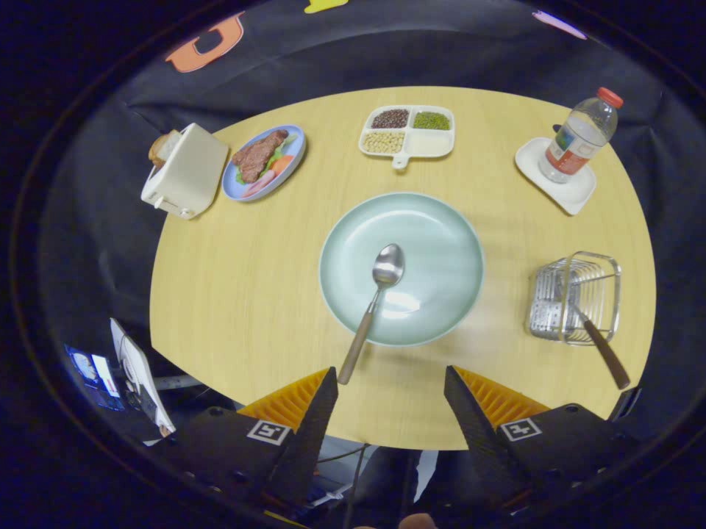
Tell me the distance from the camera to the spot at pixel (588, 294). Answer in cm.

approx. 19 centimetres

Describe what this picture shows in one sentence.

Two gripper jaws reach toward a light wooden table holding a pale green plate with a spoon, a toaster, a dish of meat, a divided tray of beans, a bottle on a white dish and a wire basket.

Is the plate located at (434, 220) further away from the camera than the round counter located at (228, 294)? Reply YES or NO.

NO

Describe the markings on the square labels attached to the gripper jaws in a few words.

black-and-white blocky marker patterns

Tell me the distance from the viewpoint to the spoon located at (375, 301). Answer in cm.

approx. 28 centimetres

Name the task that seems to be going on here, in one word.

tableware-handling

